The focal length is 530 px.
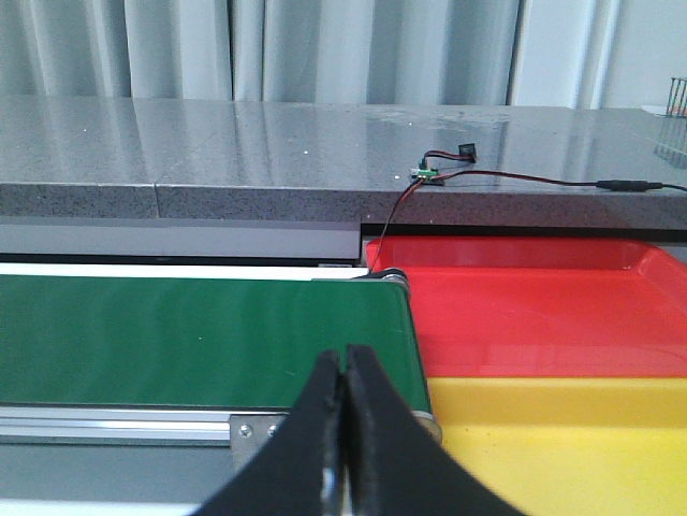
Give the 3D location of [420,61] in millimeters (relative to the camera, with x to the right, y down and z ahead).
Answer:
(168, -385, 1114)

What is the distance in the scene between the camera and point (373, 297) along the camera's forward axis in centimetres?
39.7

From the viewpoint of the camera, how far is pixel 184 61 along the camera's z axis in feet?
3.596

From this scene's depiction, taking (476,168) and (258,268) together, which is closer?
(258,268)

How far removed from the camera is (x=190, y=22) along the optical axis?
1062mm

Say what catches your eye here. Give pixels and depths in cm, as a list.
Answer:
- yellow tray [557, 441]: 35.7 cm
- red tray [537, 313]: 51.7 cm

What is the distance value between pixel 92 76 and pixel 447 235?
920mm

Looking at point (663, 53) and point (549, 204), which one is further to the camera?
point (663, 53)

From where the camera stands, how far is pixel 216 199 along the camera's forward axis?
56.6 centimetres

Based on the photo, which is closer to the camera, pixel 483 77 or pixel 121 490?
pixel 121 490

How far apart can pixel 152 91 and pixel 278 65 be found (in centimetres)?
27.3

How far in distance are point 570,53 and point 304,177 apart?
787mm

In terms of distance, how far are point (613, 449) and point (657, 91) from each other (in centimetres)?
102.8

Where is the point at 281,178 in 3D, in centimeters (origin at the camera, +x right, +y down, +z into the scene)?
(-6.6, -7.5, 59.5)

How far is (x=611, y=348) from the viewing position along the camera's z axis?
46.3cm

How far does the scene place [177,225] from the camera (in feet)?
1.930

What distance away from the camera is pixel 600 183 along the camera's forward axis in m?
0.578

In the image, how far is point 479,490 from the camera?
0.064 metres
